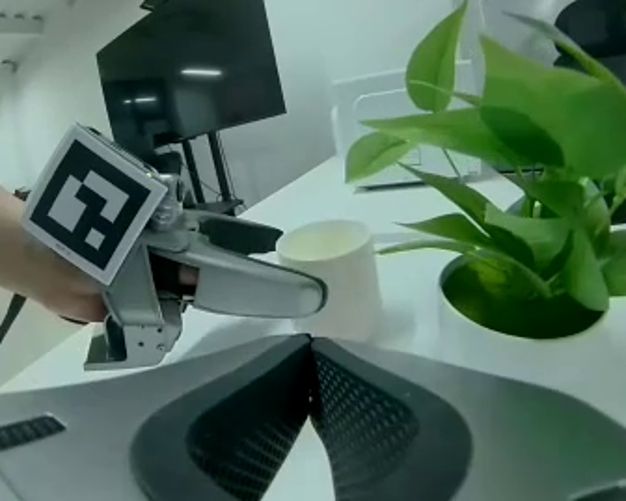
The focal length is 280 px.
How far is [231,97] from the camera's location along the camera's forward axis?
40.47 inches

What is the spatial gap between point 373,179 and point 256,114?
0.69 meters

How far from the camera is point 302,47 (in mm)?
1270

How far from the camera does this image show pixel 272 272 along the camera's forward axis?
0.560 feet

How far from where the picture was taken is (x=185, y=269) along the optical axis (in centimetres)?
16.4

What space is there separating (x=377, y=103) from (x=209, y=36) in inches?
36.36

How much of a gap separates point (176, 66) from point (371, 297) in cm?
138.2

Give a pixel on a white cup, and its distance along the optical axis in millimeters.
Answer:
[330, 274], 206 millimeters

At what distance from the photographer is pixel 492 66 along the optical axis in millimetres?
78

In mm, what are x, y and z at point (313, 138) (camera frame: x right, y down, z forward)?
(5, -627, 1488)

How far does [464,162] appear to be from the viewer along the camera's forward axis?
52.1 centimetres

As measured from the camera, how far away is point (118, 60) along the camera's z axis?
3.737 feet

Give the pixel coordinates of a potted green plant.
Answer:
(528, 213)

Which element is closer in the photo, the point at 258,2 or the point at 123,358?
the point at 123,358

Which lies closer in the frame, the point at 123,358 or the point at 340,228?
the point at 123,358

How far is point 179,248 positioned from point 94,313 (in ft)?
0.30

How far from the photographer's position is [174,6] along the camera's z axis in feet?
2.97

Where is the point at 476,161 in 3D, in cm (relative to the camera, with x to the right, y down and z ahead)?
(34.2, -17.7, 51.3)

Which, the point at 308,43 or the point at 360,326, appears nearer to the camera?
the point at 360,326
